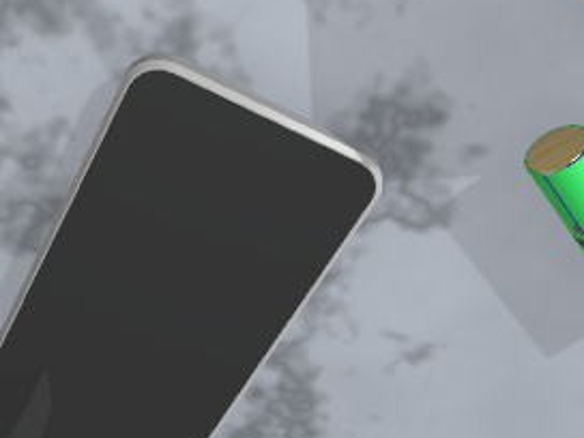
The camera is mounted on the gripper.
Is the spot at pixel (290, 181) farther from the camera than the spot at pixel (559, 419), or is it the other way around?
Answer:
The spot at pixel (559, 419).
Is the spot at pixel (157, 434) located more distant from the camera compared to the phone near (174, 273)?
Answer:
Yes.
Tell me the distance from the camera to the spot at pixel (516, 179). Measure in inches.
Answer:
8.1 in.
